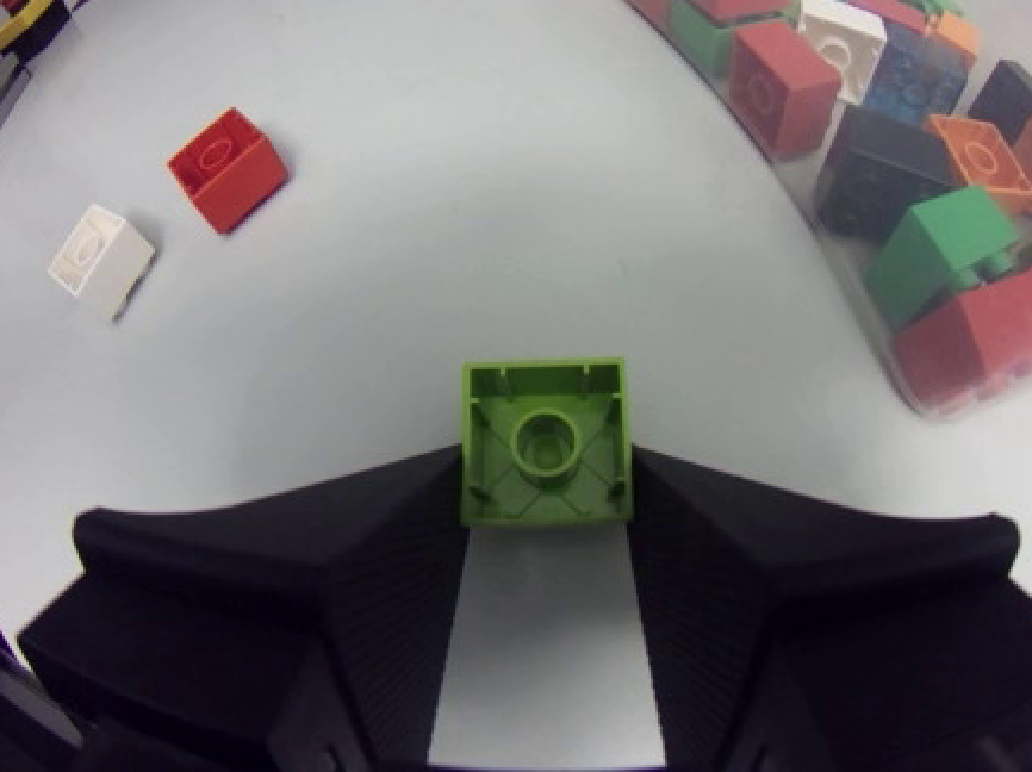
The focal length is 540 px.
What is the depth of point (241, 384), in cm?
13.1
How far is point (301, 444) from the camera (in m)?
0.123
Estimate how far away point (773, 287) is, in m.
0.137
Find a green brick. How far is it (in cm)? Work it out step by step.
Position in the image: (542, 391)
Edges: (546, 363), (546, 525)
Span in pixels = 525 - 363 = 162 px
Physical span ~ 3.3 cm
Depth = focal length * physical span / span in pixels = 540 * 3.3 / 162 = 11.0 cm
